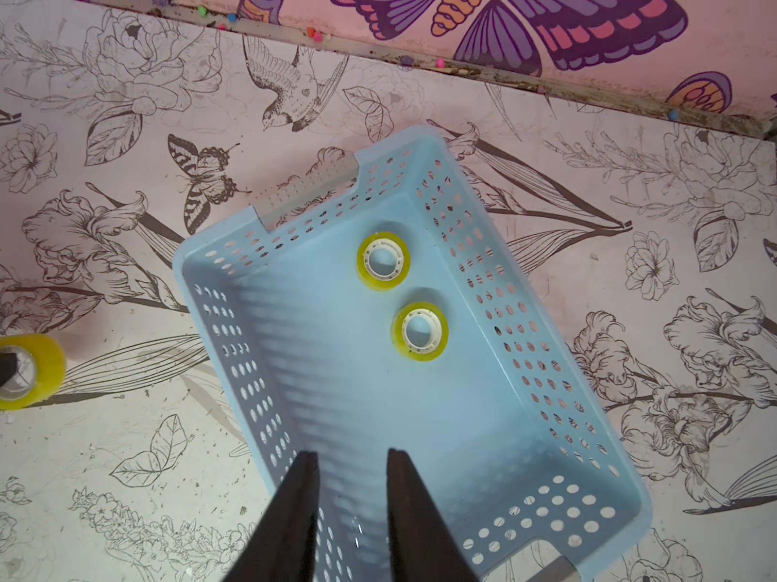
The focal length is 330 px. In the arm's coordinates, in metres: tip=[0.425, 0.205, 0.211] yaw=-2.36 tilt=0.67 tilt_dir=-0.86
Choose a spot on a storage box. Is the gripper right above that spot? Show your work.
Storage box: pixel (347, 403)
Going straight down, the gripper lands at: (342, 397)
Error right in the image: about 0.005 m
Error up in the image: about -0.005 m
Image right, in the arm's axes = (cos(yaw), sin(yaw)) = (cos(-2.36), sin(-2.36)) = (-0.710, -0.704)
Image up, in the arm's axes = (-sin(yaw), cos(yaw)) = (0.704, -0.710)
Move = error right * image right + error up * image up = 0.005 * (-0.710, -0.704) + (-0.005) * (0.704, -0.710) = (-0.007, 0.000) m
Target = tip + move = (0.425, 0.205) + (-0.007, 0.000) = (0.418, 0.205) m
Distance to move = sqrt((-0.007)^2 + 0.000^2) = 0.007 m
Lined up (within 0.02 m)? 0.007 < 0.02, so yes
